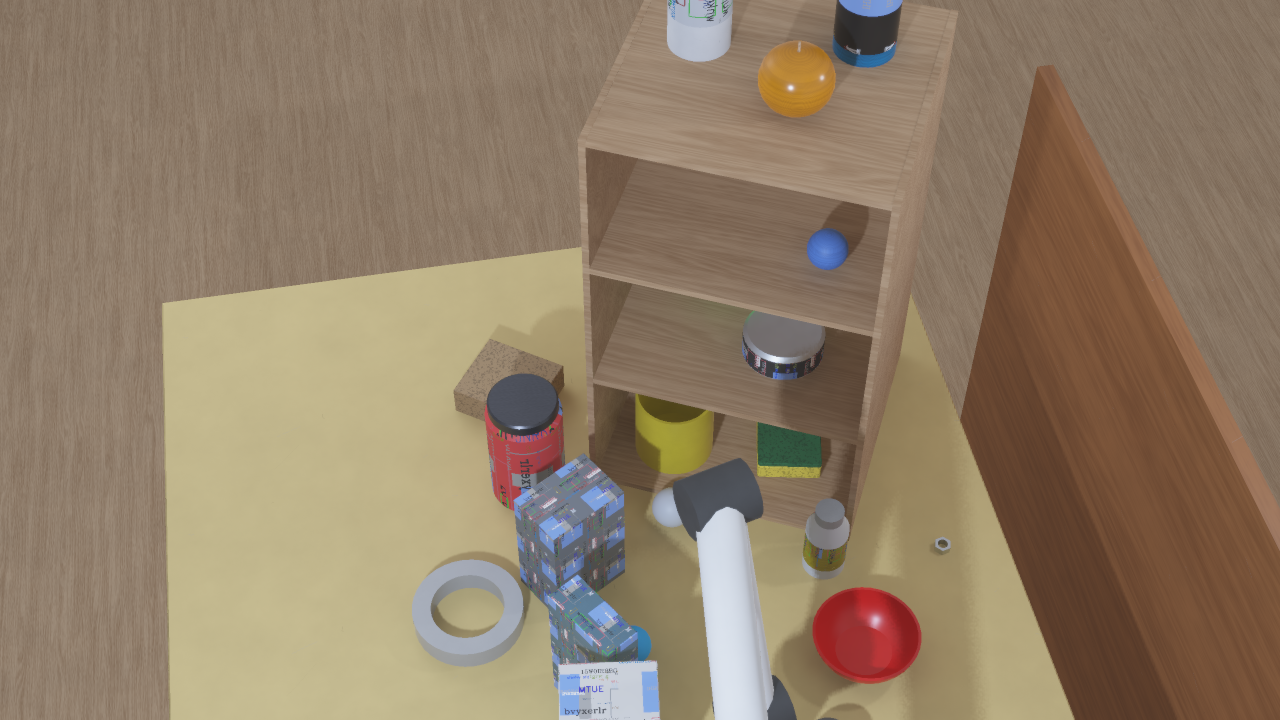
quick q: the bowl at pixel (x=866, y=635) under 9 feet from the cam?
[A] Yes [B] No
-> A
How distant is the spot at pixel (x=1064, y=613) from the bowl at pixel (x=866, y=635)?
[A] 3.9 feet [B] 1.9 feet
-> B
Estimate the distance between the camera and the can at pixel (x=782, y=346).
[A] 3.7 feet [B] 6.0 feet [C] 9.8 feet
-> B
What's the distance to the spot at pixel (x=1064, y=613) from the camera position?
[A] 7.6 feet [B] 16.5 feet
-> A
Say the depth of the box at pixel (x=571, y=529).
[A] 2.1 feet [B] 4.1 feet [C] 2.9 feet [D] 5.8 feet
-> D
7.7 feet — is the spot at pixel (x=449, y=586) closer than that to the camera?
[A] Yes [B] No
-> A
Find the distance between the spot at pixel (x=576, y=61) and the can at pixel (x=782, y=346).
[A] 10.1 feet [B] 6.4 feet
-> B
